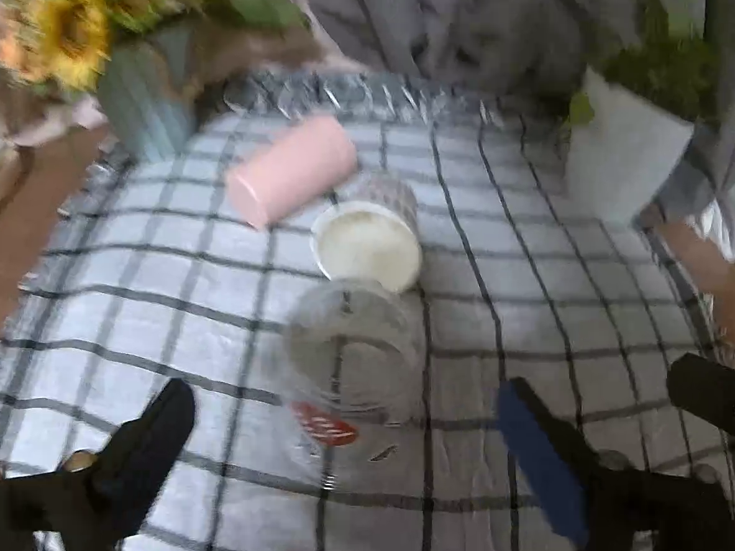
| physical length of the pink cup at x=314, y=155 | 120 mm. |
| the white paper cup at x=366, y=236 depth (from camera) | 254 mm. |
